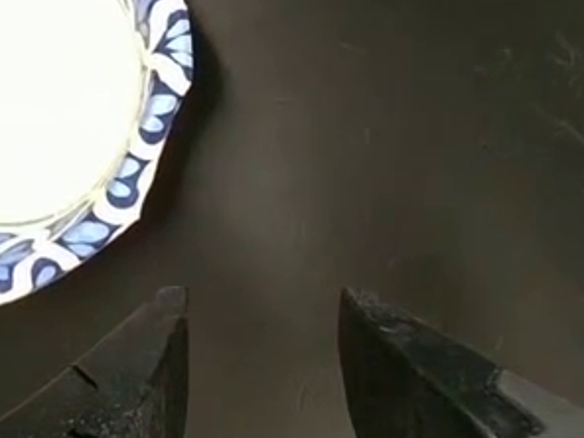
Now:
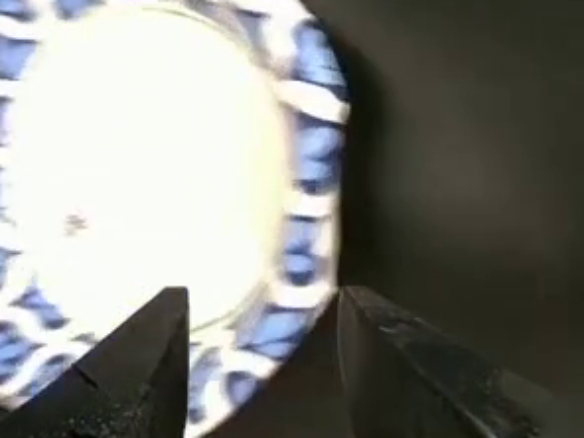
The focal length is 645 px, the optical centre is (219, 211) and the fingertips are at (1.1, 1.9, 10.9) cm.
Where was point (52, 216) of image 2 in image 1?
out of view
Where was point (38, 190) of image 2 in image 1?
out of view
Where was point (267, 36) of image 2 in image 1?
[151, 13]
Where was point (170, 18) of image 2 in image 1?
out of view
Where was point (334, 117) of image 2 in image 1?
[178, 90]
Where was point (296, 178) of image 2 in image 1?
[139, 127]
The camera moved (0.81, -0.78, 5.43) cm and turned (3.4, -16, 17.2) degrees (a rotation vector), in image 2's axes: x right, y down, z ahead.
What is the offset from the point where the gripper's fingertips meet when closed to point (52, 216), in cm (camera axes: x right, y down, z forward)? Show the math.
Match in image 1: out of view, so can't triangulate
Estimated depth: about 28.0 cm
Right of the camera = (x - centre x) * depth / focal length = (52 - 219) * 28.0 / 645 = -7.2 cm
Down from the camera = (y - centre y) * depth / focal length = (216 - 211) * 28.0 / 645 = 0.2 cm
From the fingertips = (right, down, depth) - fingertips = (-7.2, 0.2, 28.0) - (1.1, 1.9, 10.9) = (-8.3, -1.7, 17.1) cm
Would the fingertips close on that exact spot? no
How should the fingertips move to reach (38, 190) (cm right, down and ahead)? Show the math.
Match in image 1: out of view, so can't triangulate
Estimated depth: about 28.0 cm
Right of the camera = (x - centre x) * depth / focal length = (38 - 219) * 28.0 / 645 = -7.9 cm
Down from the camera = (y - centre y) * depth / focal length = (190 - 211) * 28.0 / 645 = -0.9 cm
From the fingertips = (right, down, depth) - fingertips = (-7.9, -0.9, 28.0) - (1.1, 1.9, 10.9) = (-9.0, -2.8, 17.1) cm
Would the fingertips close on that exact spot? no
